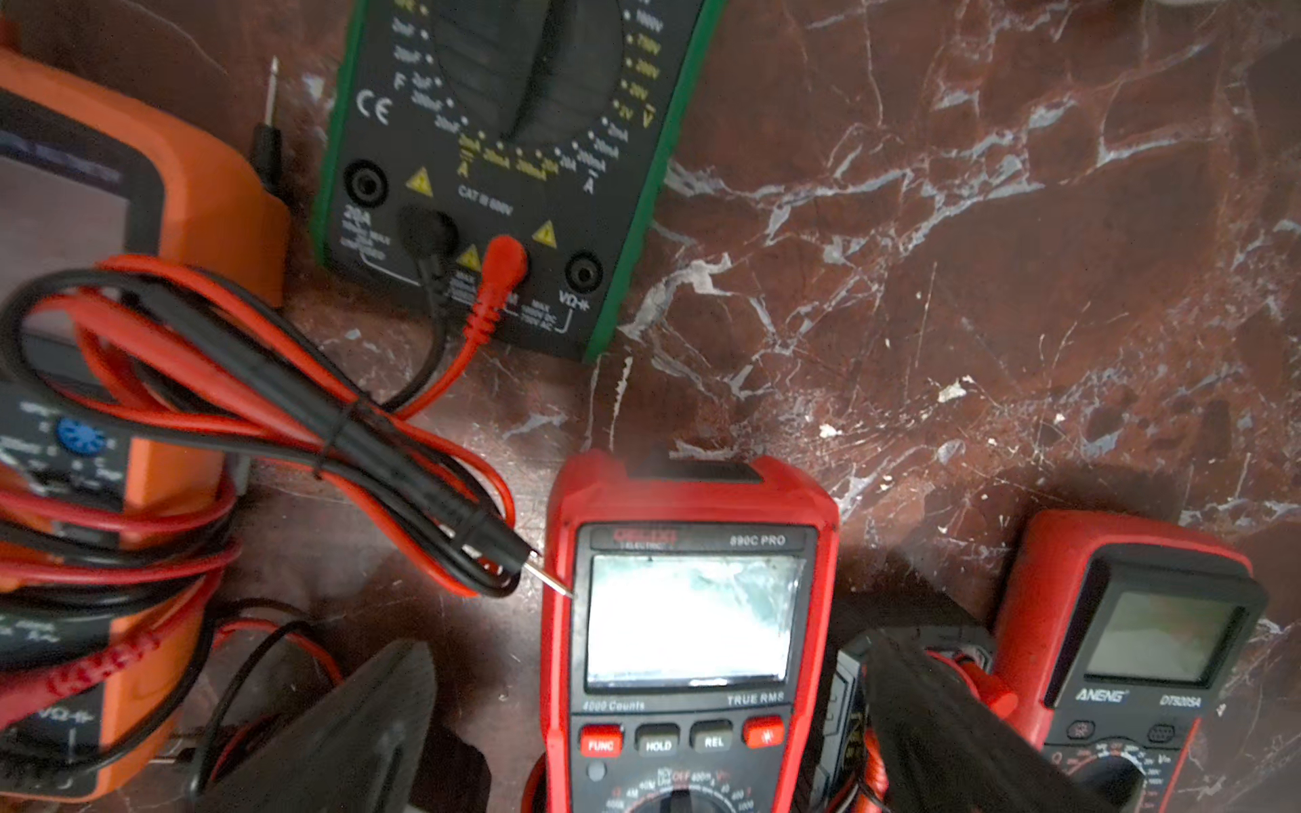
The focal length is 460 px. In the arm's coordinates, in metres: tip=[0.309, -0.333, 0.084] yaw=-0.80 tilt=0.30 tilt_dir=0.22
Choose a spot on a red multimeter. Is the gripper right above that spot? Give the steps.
Red multimeter: at (693, 551)
Spot straight below the gripper: (633, 590)
Error right in the image ≈ 0.016 m
Error up in the image ≈ 0.009 m
Image right, in the arm's axes = (cos(yaw), sin(yaw)) = (cos(-0.80), sin(-0.80)) = (0.697, -0.717)
Image up, in the arm's axes = (-sin(yaw), cos(yaw)) = (0.717, 0.697)
Move = error right * image right + error up * image up = 0.016 * (0.697, -0.717) + 0.009 * (0.717, 0.697) = (0.018, -0.005) m
New position = tip + move = (0.309, -0.333) + (0.018, -0.005) = (0.327, -0.338) m
Distance to move = sqrt(0.018^2 + (-0.005)^2) = 0.019 m
Lined up (within 0.02 m)? 0.019 < 0.02, so yes
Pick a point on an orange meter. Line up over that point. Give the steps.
Orange meter: at (115, 181)
Spot straight below the gripper: (633, 590)
Error right in the image ≈ -0.101 m
Error up in the image ≈ 0.091 m
Image right, in the arm's axes = (cos(yaw), sin(yaw)) = (cos(-0.80), sin(-0.80)) = (0.697, -0.717)
Image up, in the arm's axes = (-sin(yaw), cos(yaw)) = (0.717, 0.697)
Move = error right * image right + error up * image up = -0.101 * (0.697, -0.717) + 0.091 * (0.717, 0.697) = (-0.005, 0.136) m
New position = tip + move = (0.309, -0.333) + (-0.005, 0.136) = (0.304, -0.197) m
Distance to move = sqrt((-0.005)^2 + 0.136^2) = 0.136 m
Lined up before moving (within 0.02 m)? 0.136 >= 0.02, so no
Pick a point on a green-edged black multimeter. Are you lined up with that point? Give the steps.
Green-edged black multimeter: at (508, 111)
Spot straight below the gripper: (633, 590)
Error right in the image ≈ -0.026 m
Error up in the image ≈ 0.111 m
Image right, in the arm's axes = (cos(yaw), sin(yaw)) = (cos(-0.80), sin(-0.80)) = (0.697, -0.717)
Image up, in the arm's axes = (-sin(yaw), cos(yaw)) = (0.717, 0.697)
Move = error right * image right + error up * image up = -0.026 * (0.697, -0.717) + 0.111 * (0.717, 0.697) = (0.061, 0.096) m
New position = tip + move = (0.309, -0.333) + (0.061, 0.096) = (0.370, -0.237) m
Distance to move = sqrt(0.061^2 + 0.096^2) = 0.114 m
Lined up (within 0.02 m)? 0.114 >= 0.02, so no
